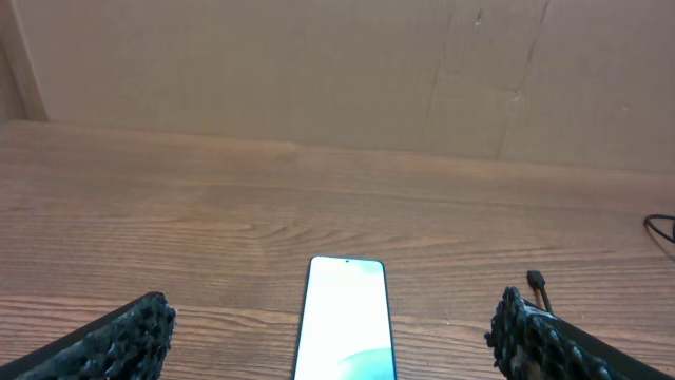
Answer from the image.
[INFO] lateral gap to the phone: 6mm to the right
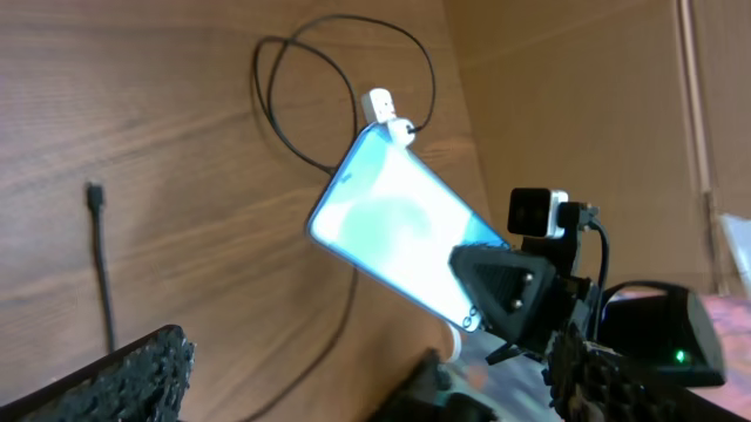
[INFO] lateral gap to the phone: 10mm to the right
